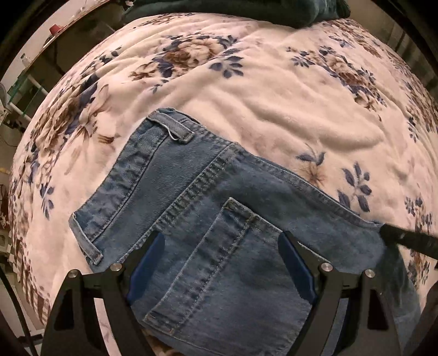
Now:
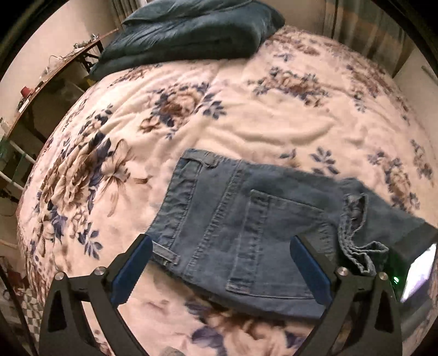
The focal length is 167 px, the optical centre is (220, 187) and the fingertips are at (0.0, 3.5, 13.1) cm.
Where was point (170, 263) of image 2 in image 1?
[89, 261]
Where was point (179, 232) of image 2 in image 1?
[112, 224]
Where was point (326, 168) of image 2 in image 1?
[356, 199]
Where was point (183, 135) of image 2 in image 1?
[171, 89]
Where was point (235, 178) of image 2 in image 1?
[209, 170]
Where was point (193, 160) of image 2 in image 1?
[159, 126]
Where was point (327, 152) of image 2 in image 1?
[365, 175]
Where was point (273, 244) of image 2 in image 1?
[232, 287]
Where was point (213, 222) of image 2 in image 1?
[154, 227]
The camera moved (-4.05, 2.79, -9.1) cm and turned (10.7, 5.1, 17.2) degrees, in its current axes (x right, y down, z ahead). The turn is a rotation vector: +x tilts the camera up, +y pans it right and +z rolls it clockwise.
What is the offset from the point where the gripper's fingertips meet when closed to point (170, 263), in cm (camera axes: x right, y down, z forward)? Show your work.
In image 1: (89, 261)
Lens distortion: too large to triangulate
Estimated depth ~ 17.7 cm
Right of the camera ~ -5.9 cm
Down from the camera ~ 9.1 cm
From the fingertips = (right, down, depth) - fingertips = (-5.9, 9.1, 17.7) - (0.0, 3.5, 13.1) = (-5.9, 5.6, 4.6) cm
Is that point where the fingertips would close? no
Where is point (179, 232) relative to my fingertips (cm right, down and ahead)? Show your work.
In image 1: (112, 224)
Lens distortion: too large to triangulate
Estimated depth ~ 19.7 cm
Right of the camera ~ -5.0 cm
Down from the camera ~ 5.6 cm
From the fingertips = (right, down, depth) - fingertips = (-5.0, 5.6, 19.7) - (0.0, 3.5, 13.1) = (-5.0, 2.1, 6.6) cm
Is that point where the fingertips would close? no
